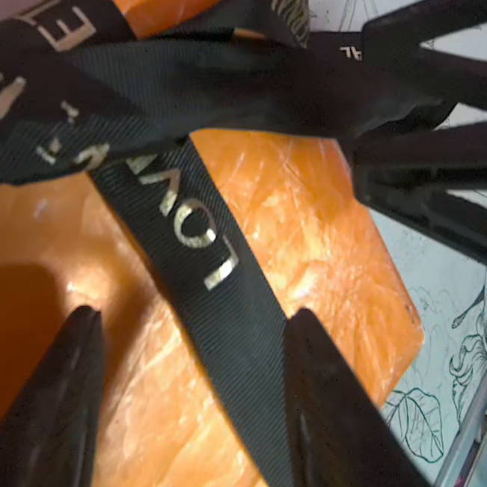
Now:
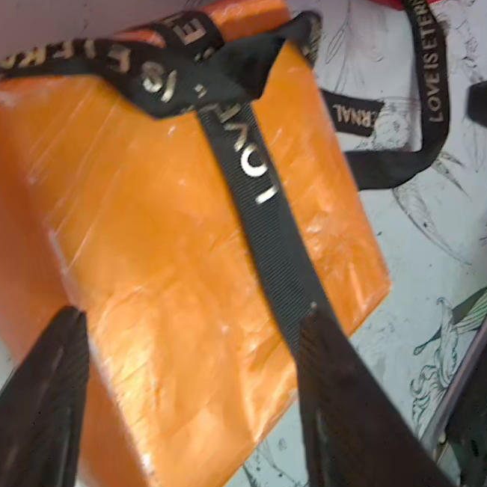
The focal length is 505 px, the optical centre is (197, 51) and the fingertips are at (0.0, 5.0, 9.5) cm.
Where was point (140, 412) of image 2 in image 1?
out of view
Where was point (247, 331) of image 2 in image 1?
out of view
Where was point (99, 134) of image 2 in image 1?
out of view
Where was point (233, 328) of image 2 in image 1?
out of view
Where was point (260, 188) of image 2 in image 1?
[210, 264]
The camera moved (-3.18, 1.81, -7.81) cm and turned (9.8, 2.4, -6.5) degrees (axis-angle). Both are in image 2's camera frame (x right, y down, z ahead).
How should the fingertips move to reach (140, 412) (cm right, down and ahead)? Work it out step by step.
Same point in image 1: out of view, so can't triangulate
Depth ≈ 14.1 cm
Right of the camera ≈ -1.6 cm
Down from the camera ≈ 9.5 cm
From the fingertips = (right, down, depth) - fingertips = (-1.6, 9.5, 14.1) - (0.0, 5.0, 9.5) = (-1.6, 4.5, 4.6) cm
Between the fingers? no
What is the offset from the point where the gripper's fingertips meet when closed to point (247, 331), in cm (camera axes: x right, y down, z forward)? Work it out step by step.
Same point in image 1: out of view, so can't triangulate
Depth ≈ 17.0 cm
Right of the camera ≈ 1.7 cm
Down from the camera ≈ 8.9 cm
From the fingertips = (right, down, depth) - fingertips = (1.7, 8.9, 17.0) - (0.0, 5.0, 9.5) = (1.7, 3.9, 7.5) cm
Between the fingers? no
